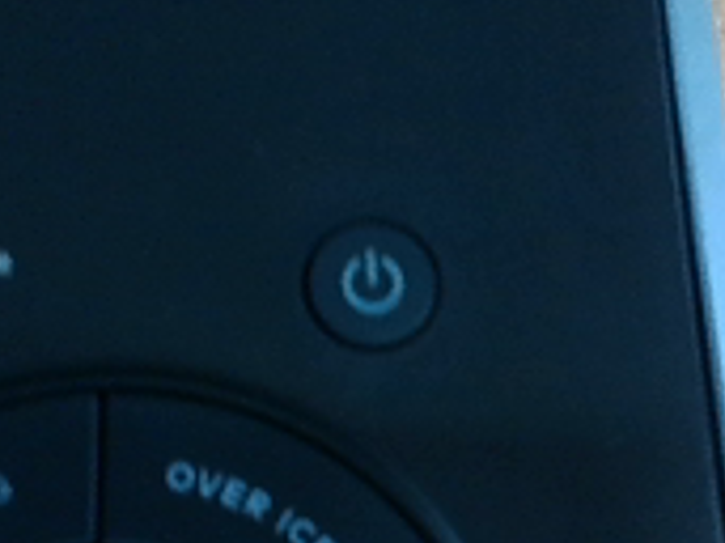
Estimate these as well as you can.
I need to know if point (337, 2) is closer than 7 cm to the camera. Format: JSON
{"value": false}

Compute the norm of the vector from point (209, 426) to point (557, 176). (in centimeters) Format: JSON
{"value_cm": 4.0}

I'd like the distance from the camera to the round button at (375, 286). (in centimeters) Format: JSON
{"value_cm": 11.6}

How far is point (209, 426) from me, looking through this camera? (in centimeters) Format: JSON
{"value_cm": 11.0}

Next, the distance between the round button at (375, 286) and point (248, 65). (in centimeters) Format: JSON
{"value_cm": 2.4}

